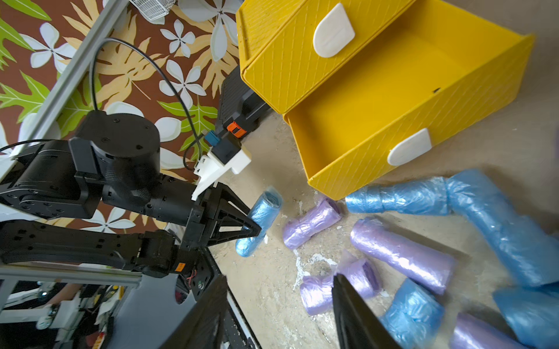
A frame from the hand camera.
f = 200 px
Query: How far is the light blue roll located at [412, 319] laterally from where the fingertips are in cm?
Result: right by 13.2
Query: As the gripper's camera sees it, which way, up or down, to aim at the light blue roll located at [412, 319]?
Result: down
Query: how far ahead along the gripper direction is the light blue roll located at [412, 319]
I need it in cm. Just the number.
Result: 5.2
